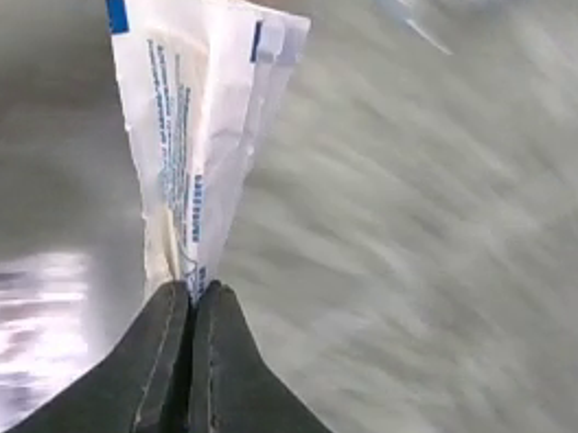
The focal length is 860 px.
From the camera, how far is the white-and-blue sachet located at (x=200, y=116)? 12.9 cm.
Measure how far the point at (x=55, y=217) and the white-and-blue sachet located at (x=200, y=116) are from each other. 18.6 cm.
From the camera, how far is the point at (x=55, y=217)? 30.1 cm.
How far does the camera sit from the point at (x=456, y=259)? 29.5 cm.
